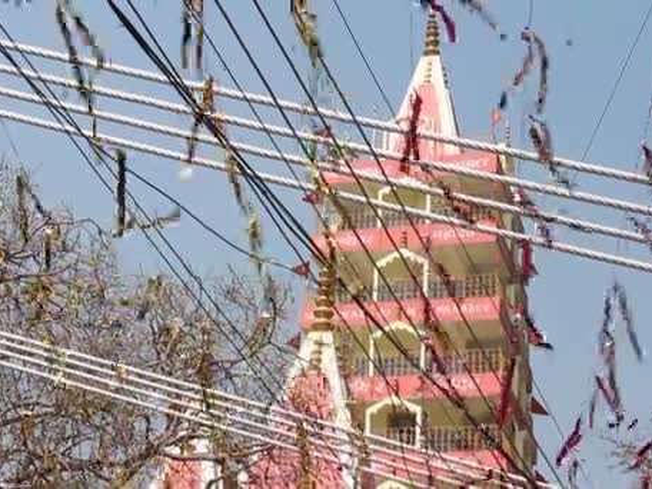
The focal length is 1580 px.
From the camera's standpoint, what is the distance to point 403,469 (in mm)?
8838

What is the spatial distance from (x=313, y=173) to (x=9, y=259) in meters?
6.91

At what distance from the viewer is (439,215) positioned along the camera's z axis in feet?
21.8

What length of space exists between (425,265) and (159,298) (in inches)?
424

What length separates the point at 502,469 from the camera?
30.5 ft

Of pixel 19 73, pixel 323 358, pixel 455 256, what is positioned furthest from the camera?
pixel 455 256

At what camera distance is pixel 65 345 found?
13.3m

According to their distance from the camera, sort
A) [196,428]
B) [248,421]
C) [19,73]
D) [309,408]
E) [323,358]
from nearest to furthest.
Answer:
[19,73] → [248,421] → [196,428] → [309,408] → [323,358]

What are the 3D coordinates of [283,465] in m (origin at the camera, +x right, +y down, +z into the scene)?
(-0.39, 2.04, 14.63)

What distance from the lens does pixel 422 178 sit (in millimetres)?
7874

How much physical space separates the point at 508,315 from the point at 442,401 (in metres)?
2.02

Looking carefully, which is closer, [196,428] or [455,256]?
[196,428]

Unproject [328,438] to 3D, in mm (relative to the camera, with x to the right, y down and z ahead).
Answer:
(13, 1199, 9805)

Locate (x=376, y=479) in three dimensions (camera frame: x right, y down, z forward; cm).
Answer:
(54, 250, 1683)

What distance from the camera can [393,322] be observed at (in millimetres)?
25631

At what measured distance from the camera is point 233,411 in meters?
8.86

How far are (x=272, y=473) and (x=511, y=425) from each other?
8.82 metres

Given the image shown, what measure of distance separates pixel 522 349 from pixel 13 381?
11.8 metres

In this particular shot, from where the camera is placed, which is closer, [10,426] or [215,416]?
[215,416]

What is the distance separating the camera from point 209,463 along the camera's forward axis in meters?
15.1

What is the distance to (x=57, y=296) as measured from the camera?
13542mm

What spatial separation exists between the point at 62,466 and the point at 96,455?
0.30 metres
